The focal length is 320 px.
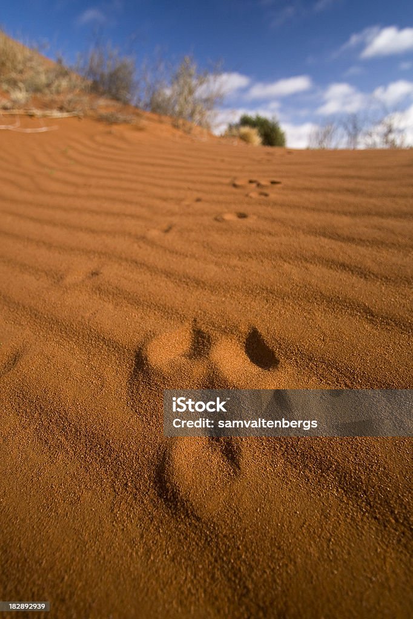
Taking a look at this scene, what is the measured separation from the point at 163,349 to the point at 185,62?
6.35 metres

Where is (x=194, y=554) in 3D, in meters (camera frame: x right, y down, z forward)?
(-0.02, 0.47, 0.62)

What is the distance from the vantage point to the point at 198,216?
1.91 m

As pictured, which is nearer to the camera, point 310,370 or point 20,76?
point 310,370

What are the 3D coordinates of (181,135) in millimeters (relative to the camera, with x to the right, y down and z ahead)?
(-361, -2570, 4742)

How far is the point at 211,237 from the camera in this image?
168 centimetres

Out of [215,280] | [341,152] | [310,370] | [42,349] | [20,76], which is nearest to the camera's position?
[310,370]

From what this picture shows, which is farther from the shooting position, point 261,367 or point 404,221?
point 404,221

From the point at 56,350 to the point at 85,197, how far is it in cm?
157

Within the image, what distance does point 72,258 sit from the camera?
165 centimetres

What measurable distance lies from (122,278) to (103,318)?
10.9 inches

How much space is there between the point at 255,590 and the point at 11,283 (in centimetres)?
149

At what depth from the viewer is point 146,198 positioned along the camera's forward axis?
2240 mm

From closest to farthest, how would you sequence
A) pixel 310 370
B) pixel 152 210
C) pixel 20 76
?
pixel 310 370 → pixel 152 210 → pixel 20 76

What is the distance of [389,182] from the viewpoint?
199 centimetres

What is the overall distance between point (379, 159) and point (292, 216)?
1.31 meters

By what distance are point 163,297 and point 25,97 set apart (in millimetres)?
4726

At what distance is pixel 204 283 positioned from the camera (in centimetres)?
136

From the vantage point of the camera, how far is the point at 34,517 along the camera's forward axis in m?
0.70

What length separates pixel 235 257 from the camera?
1502 millimetres

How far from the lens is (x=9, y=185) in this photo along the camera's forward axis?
2.59 metres

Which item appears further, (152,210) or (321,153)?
(321,153)

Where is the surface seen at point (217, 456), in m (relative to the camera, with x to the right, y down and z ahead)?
(0.03, 0.35, 0.77)
